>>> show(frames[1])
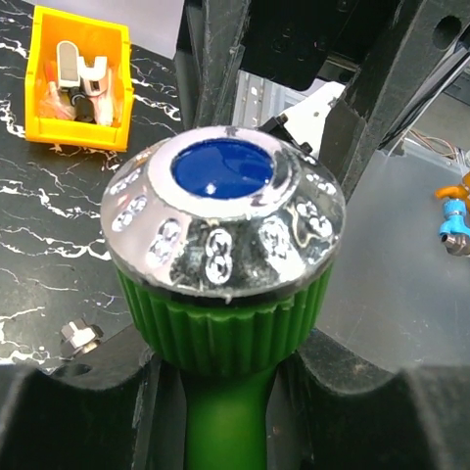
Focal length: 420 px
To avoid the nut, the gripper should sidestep right.
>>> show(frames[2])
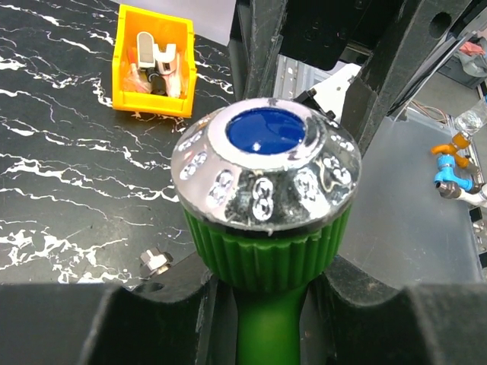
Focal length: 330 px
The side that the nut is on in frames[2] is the left.
